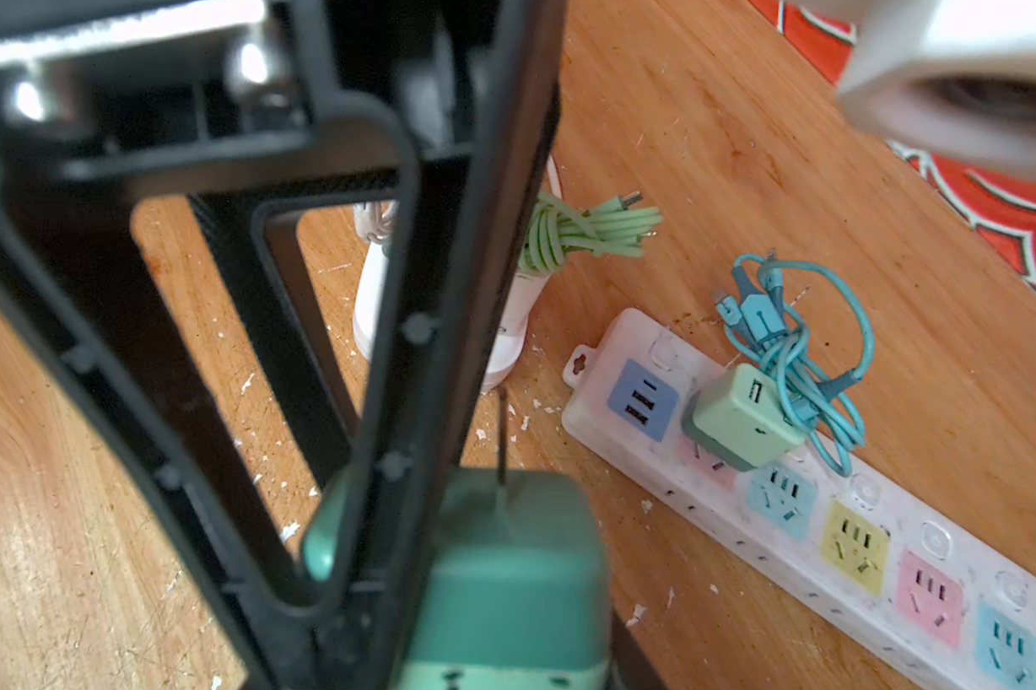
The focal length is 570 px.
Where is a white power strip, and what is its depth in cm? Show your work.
Pixel: (920, 592)
Endpoints: (818, 614), (904, 491)
Size in the image = √((904 − 818)² + (614 − 491)²) = 150 px
Actual size ≈ 8.3 cm
Distance from the camera = focal length × actual size / size in the image = 570 × 8.3 / 150 = 31.5 cm
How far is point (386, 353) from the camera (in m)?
0.05
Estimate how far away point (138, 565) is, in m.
0.27
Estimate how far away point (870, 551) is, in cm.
29.6
